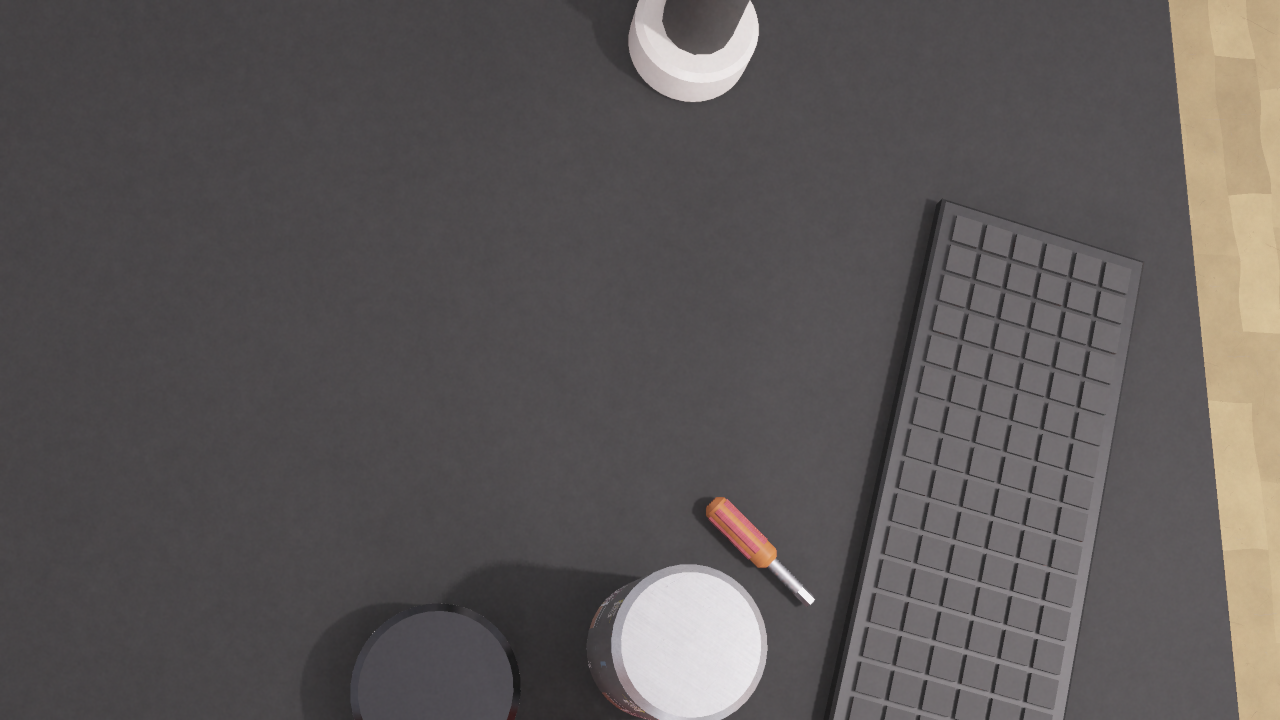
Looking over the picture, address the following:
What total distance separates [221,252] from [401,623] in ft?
0.755

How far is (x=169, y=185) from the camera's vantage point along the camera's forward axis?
752mm

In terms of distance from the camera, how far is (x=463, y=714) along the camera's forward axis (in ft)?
2.227

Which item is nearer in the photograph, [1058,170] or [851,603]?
[851,603]

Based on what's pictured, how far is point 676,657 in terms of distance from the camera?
62.7 cm

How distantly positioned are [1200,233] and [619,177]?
1.140 m

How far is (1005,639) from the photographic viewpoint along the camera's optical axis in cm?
74.8

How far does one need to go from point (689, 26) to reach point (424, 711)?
1.283 feet

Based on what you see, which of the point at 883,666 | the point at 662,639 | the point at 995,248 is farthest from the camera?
the point at 995,248

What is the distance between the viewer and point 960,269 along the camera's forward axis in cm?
79.4

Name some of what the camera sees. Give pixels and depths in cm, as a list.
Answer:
- can (678,645): 62.8 cm
- keyboard (989,478): 76.8 cm

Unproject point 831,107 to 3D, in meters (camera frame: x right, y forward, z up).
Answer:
(0.116, 0.823, 0.153)

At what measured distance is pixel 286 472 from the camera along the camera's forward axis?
0.727 m

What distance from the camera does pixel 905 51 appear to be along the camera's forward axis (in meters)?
0.839

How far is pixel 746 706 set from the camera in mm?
736

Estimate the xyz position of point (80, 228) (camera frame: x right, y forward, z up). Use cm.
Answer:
(-30.4, 73.9, 7.2)

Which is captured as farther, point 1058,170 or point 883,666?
point 1058,170

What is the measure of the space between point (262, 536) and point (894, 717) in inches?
13.79
